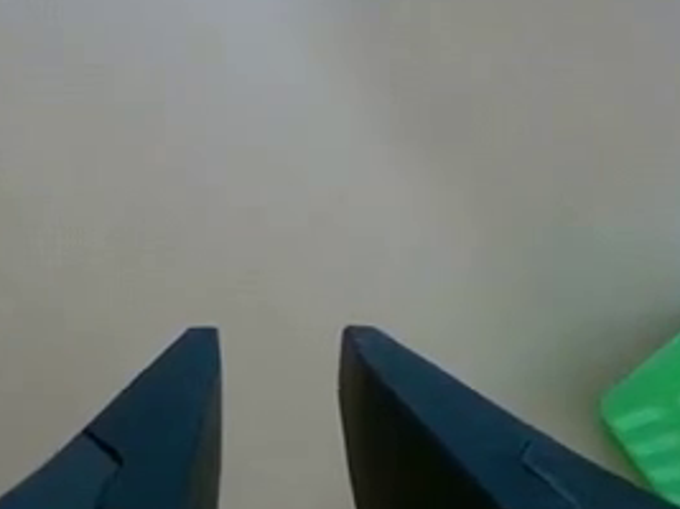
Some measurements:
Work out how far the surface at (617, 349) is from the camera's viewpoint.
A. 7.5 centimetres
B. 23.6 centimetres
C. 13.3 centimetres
B.
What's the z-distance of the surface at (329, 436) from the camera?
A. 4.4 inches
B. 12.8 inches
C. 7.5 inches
C.
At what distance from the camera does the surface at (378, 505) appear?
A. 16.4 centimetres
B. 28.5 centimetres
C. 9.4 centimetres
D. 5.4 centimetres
C.
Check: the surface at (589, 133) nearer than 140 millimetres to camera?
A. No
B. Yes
A.
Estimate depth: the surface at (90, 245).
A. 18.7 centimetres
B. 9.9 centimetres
A.
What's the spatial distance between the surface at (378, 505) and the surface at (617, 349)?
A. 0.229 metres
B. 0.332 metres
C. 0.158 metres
C.
